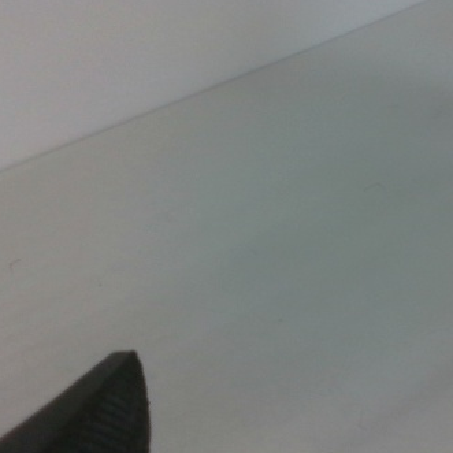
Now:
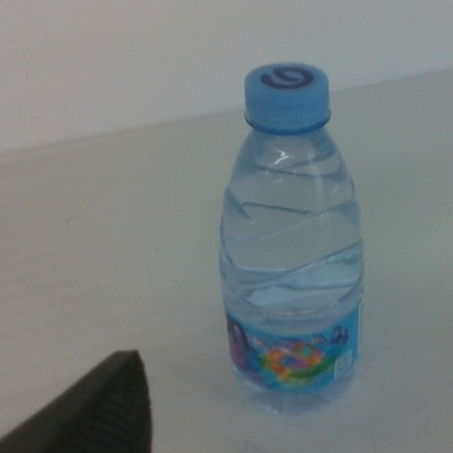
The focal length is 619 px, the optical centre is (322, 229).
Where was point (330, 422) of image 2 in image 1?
[285, 437]
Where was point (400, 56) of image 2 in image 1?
[313, 26]
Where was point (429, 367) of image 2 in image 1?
[366, 368]
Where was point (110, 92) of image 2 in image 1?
[28, 119]
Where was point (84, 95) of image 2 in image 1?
[3, 127]
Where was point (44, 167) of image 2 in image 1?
out of view
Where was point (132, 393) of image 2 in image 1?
on the gripper
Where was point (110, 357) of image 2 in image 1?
on the gripper
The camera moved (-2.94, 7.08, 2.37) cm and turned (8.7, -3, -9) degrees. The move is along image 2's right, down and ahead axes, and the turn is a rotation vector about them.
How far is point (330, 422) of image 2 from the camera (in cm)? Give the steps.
Same point in image 1: (285, 437)
Lens distortion: small
With the camera's turn undone = (285, 437) rotated by (-8.7, 3, 9) degrees = (274, 540)
Shift in y = 540 - 422 = 118 px
Pixels from centre = 540 - 229 = 311 px
Depth = (focal length * move down - pixels from centre * move ahead) / shift = (619 * 7.08 - 311 * 2.37) / 118 = (4382.52 - 737.07) / 118 = 3645.45 / 118 = 30.9 cm
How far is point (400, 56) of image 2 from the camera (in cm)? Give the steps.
Same point in image 1: (313, 26)
Lens distortion: small
With the camera's turn undone = (313, 26) rotated by (-8.7, 3, 9) degrees = (369, 129)
Shift in y = 129 - 56 = 73 px
Pixels from centre = 129 - 229 = -100 px
Depth = (focal length * move down - pixels from centre * move ahead) / shift = (619 * 7.08 - (-100) * 2.37) / 73 = (4382.52 - (-237)) / 73 = 4619.52 / 73 = 63.3 cm
